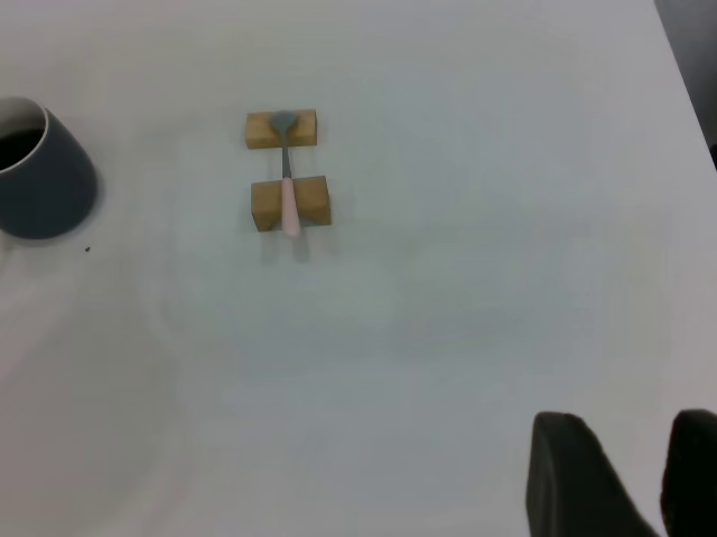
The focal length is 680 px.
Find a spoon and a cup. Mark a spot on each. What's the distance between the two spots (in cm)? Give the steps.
Spoon: pixel (288, 189), depth ≈ 55.3 cm
Cup: pixel (39, 178), depth ≈ 54.0 cm
Difference across the image ≈ 19.3 cm
Depth difference = 55.3 - 54.0 = 1.3 cm
Straight-line distance = √(difference across the image² + depth difference²) = √(19.3² + 1.3²) = 19.3 cm
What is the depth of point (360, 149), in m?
0.613
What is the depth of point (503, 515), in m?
0.453
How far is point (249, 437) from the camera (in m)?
0.486
